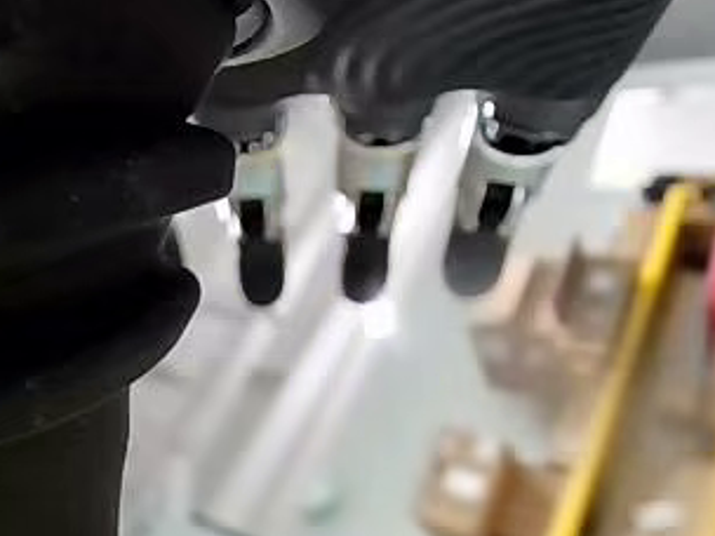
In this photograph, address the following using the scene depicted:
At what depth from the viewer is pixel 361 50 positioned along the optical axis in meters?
0.084

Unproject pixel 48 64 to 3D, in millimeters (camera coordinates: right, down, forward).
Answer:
(-21, -14, 49)

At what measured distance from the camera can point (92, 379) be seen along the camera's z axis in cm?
5.7

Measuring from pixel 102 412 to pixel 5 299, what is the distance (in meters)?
0.016

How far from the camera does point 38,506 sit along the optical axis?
61 mm

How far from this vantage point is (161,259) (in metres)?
0.067

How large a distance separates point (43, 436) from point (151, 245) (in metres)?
0.020

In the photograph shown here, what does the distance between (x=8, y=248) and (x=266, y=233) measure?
0.118m

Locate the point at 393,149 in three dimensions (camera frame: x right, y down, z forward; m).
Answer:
(0.006, -0.021, 0.134)

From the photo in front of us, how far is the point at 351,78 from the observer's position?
0.090m

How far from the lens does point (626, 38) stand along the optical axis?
0.091 meters

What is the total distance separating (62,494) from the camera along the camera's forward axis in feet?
0.205

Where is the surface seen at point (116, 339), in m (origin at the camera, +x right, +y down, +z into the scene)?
(-0.021, 0.006, 0.060)

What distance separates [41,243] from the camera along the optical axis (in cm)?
5.0

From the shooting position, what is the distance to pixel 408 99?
94mm
